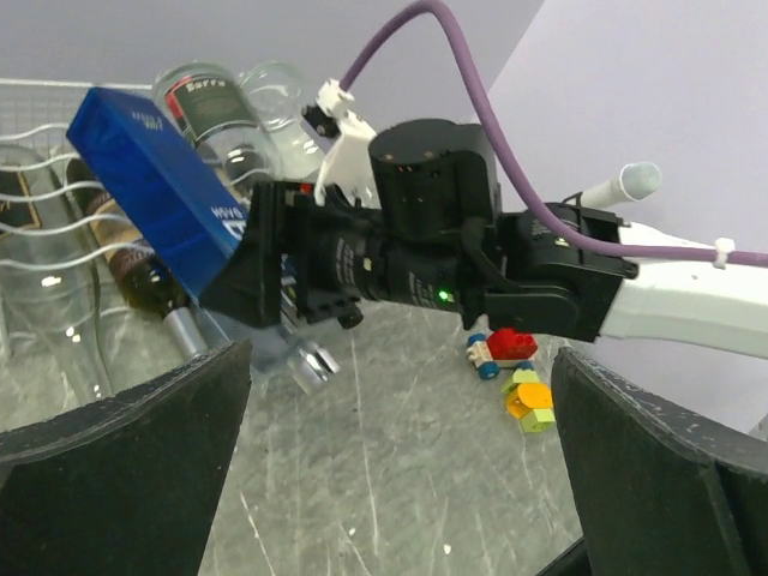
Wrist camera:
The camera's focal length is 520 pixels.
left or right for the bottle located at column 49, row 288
left
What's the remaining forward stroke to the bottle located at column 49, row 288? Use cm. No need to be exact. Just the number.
20
